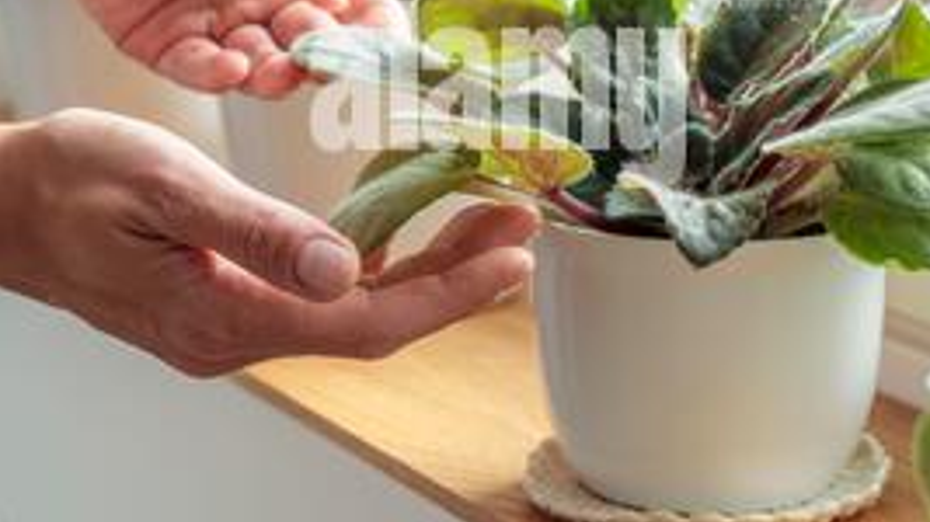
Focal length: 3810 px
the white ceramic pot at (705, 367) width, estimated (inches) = 4.6
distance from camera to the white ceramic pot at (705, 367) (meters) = 1.324
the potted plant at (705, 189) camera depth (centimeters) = 131.4
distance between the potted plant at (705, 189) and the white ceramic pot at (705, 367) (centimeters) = 6.3
